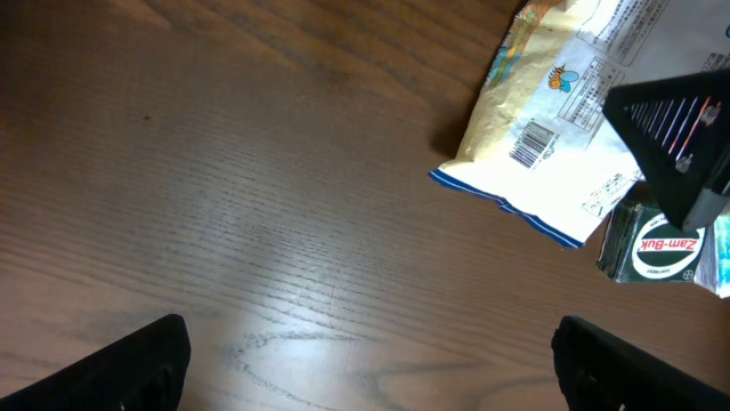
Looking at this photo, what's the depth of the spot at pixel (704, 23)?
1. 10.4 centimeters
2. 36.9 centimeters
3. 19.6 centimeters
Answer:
3
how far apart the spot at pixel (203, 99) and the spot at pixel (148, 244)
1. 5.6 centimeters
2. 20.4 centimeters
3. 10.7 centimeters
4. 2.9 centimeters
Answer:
3
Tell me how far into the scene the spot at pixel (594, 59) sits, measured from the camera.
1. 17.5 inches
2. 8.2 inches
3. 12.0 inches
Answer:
2
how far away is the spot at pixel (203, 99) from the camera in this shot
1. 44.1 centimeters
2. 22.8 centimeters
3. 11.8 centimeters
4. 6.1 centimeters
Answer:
2
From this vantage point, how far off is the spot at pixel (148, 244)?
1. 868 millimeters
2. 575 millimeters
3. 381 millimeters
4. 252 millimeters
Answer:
4
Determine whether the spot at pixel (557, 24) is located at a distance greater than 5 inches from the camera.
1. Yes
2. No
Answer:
1
